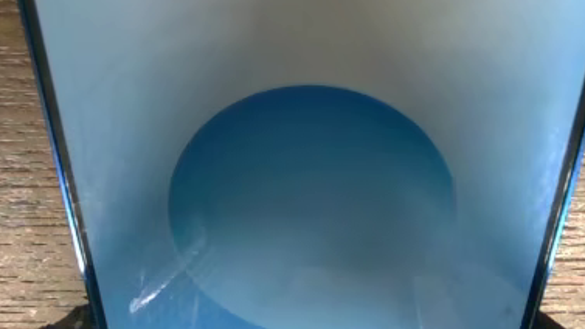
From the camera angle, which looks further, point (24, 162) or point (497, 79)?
point (24, 162)

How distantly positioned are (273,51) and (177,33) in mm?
12

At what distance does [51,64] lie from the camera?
6.4cm

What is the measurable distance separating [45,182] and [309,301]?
0.160 feet

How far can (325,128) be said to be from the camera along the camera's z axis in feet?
0.212

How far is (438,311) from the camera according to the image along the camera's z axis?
0.251 ft

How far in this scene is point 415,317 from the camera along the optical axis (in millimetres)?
77

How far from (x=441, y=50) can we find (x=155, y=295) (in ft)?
0.178

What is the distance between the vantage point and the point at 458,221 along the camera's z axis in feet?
0.228

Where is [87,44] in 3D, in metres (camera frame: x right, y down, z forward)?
(-0.025, -0.015, 0.062)

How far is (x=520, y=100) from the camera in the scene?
0.201 ft

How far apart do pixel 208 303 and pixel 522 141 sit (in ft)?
0.167

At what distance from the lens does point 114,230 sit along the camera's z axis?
73 mm

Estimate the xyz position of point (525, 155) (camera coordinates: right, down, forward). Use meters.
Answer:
(0.031, -0.001, 0.065)

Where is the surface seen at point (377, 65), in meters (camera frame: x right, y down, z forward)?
(0.010, -0.012, 0.061)

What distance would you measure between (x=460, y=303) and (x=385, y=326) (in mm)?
12

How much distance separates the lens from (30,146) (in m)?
0.085

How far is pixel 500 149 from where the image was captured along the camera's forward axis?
6.4 cm

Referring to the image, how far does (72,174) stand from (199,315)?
0.093ft

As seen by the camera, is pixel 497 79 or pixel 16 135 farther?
pixel 16 135
